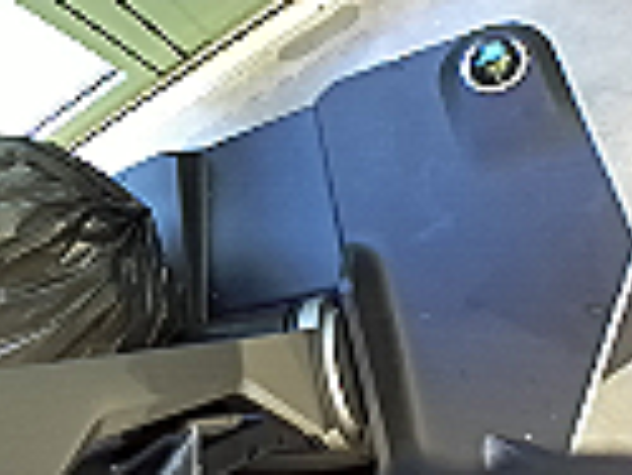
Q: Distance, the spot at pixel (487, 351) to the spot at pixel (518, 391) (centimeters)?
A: 3.6 cm.
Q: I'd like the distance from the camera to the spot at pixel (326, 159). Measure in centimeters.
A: 47.9 cm.
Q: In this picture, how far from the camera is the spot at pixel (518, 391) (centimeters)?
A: 36.8 cm.
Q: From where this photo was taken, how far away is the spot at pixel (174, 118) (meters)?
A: 0.893 m.
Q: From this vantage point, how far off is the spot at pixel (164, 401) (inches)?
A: 8.2 in.
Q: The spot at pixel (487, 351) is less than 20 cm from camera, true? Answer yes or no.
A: No.
